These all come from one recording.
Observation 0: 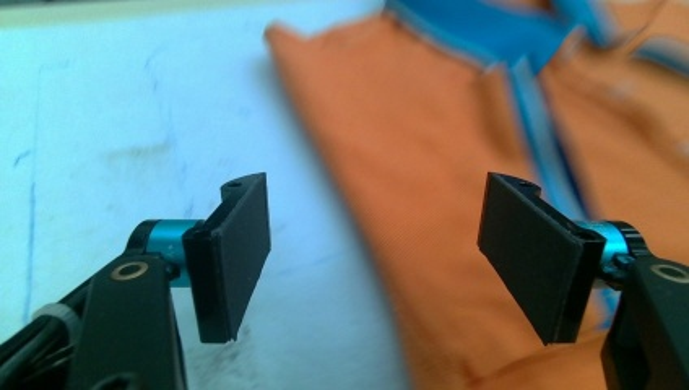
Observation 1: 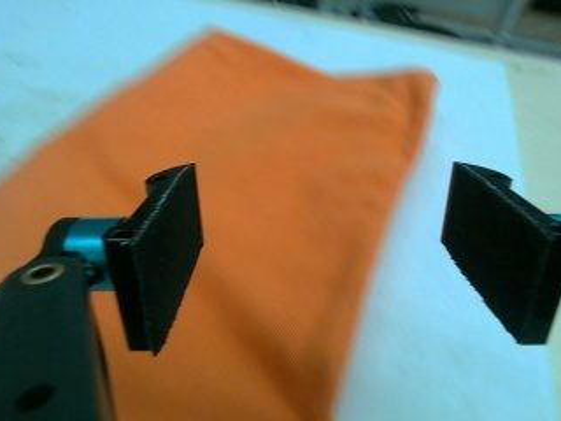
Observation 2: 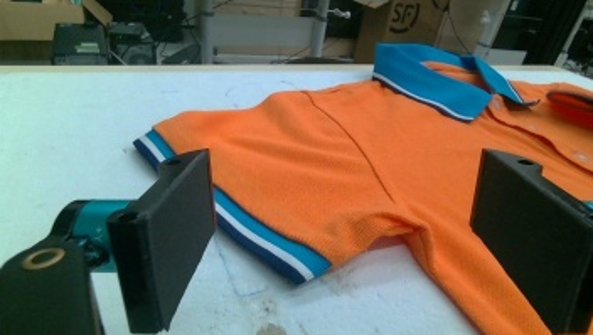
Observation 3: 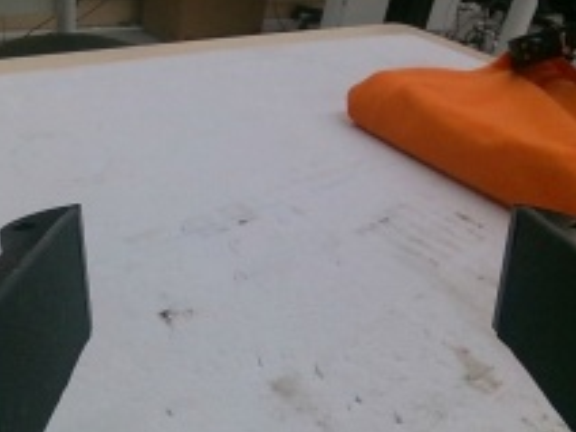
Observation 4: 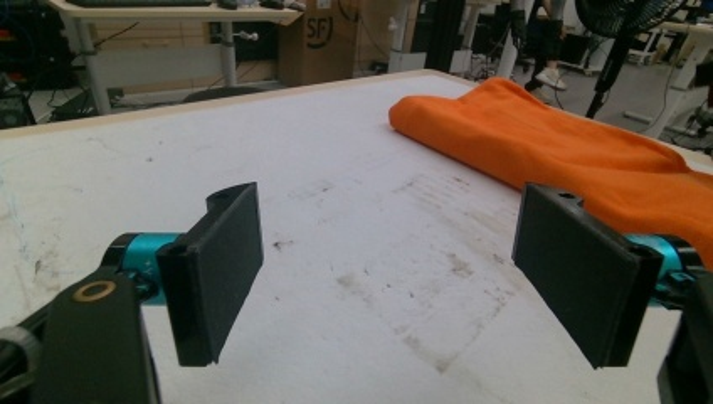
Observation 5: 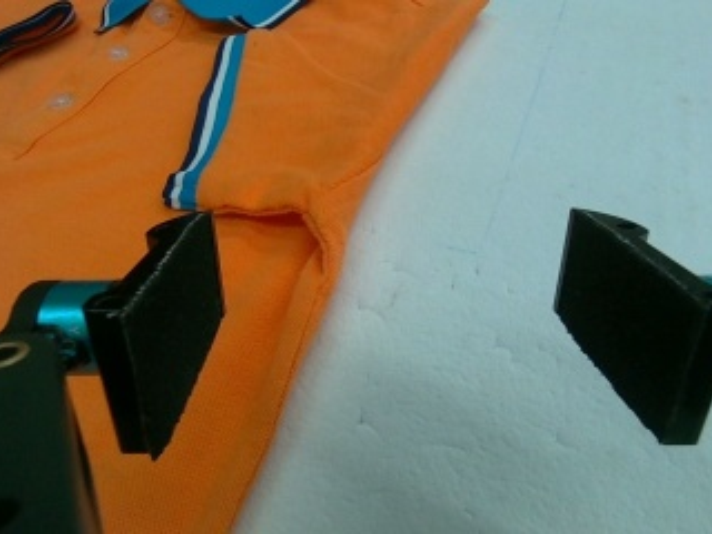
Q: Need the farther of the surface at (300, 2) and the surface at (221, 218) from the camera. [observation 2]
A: That's the surface at (300, 2).
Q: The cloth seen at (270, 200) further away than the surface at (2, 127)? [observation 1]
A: no
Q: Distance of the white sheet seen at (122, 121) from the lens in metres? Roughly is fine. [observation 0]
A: Estimated at 0.17 m.
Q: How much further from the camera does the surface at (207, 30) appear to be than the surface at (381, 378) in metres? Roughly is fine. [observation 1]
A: Roughly 0.22 m.
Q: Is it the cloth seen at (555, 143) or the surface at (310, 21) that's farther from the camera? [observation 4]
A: The surface at (310, 21) is farther.
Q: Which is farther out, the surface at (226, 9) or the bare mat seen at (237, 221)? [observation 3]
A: The more distant is the surface at (226, 9).
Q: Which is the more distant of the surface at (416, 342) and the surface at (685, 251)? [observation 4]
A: The surface at (416, 342) is deeper.
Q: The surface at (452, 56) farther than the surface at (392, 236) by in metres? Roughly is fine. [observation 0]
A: 0.08 m.
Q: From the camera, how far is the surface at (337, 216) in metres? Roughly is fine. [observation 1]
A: Looks like 0.21 m.
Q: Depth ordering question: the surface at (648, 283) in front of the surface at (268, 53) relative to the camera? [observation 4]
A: yes
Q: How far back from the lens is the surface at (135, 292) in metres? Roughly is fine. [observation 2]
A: I'd say 0.07 m.
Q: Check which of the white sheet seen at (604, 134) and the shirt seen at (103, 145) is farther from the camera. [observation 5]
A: That would be the shirt.
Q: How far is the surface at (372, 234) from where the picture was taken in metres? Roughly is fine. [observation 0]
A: Looks like 0.14 m.
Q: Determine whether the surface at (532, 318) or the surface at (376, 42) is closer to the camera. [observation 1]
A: It looks like the surface at (532, 318) is nearer.
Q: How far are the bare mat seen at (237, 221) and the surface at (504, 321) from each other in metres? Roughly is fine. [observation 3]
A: Estimated: 0.18 m.
